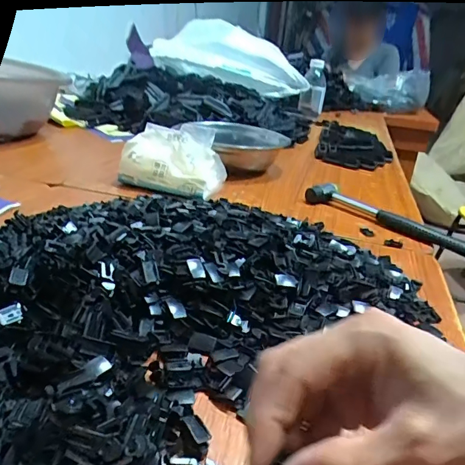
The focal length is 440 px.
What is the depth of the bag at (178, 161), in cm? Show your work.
Edge pixels: (118, 171), (226, 171)
True size ≈ 15.3 cm
Size in the image = 226 - 118 = 108 px
Distance = focal length · true size / size in the image = 440 · 15.3 / 108 = 62.3 cm
